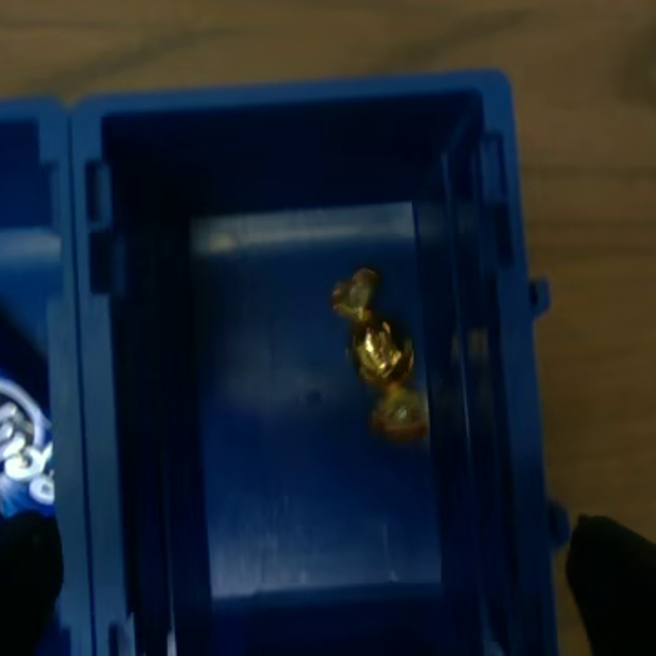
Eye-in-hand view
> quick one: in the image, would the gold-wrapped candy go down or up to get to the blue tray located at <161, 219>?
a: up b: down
a
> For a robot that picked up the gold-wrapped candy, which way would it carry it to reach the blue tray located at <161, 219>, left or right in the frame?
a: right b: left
b
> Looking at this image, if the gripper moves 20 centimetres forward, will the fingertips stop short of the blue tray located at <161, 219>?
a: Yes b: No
b
